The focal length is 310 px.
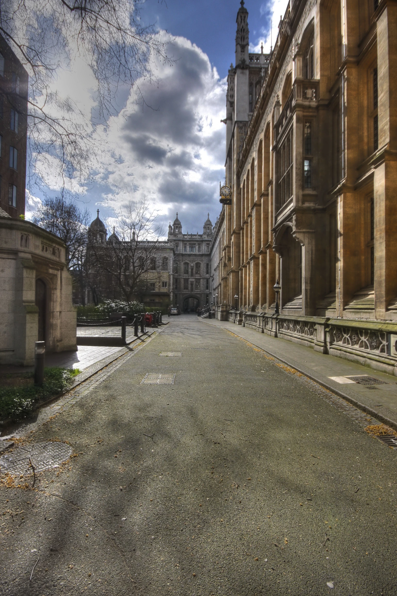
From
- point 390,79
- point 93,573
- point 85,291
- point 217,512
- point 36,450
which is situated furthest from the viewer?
point 85,291

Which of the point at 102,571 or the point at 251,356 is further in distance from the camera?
the point at 251,356

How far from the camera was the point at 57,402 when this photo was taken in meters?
5.37

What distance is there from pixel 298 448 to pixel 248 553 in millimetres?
1793

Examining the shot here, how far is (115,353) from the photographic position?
10826 mm

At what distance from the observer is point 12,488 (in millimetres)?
2840

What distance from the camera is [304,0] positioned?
1562cm

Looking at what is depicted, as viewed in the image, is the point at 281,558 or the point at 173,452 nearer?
the point at 281,558

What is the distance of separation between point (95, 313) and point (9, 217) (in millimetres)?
19516

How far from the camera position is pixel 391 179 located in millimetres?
9183

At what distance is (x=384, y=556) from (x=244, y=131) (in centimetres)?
4582

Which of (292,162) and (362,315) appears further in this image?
(292,162)

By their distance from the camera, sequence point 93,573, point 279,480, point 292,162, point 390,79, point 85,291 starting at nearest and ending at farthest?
point 93,573, point 279,480, point 390,79, point 292,162, point 85,291

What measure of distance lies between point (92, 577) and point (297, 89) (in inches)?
686

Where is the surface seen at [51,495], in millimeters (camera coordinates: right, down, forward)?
(-1329, 1782, 2753)

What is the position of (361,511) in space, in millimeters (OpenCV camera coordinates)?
(1372, 1797, 2569)

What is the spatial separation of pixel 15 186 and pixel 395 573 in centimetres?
3734

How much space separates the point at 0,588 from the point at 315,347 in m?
11.3

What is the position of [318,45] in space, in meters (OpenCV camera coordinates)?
(5.45, -11.42, 13.86)

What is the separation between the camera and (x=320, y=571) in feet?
6.48

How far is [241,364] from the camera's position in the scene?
9.18m

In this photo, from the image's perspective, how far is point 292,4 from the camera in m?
16.7

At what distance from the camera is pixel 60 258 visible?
33.8ft
